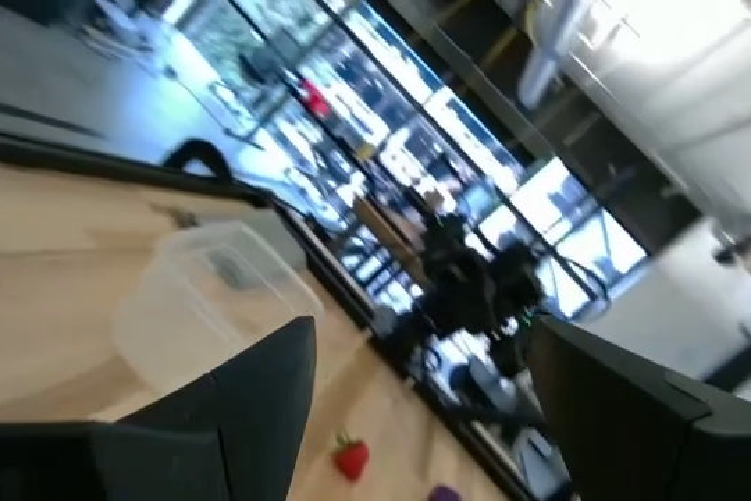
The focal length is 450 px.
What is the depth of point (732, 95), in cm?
325.3
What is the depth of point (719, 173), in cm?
371.4
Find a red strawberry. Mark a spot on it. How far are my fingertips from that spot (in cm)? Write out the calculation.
Where the fingertips would meet: at (418, 334), depth: about 11.0 cm
Red strawberry: at (352, 454), depth: about 43.2 cm
Ahead = object depth - fingertip depth = 43.2 - 11.0 = 32.2 cm
Right of the fingertips: about -3.4 cm
Down from the fingertips: about 17.2 cm
Distance = sqrt(ahead^2 + right^2 + down^2) = sqrt(32.2^2 + (-3.4)^2 + 17.2^2) = 36.7 cm
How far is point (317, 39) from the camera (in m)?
4.229
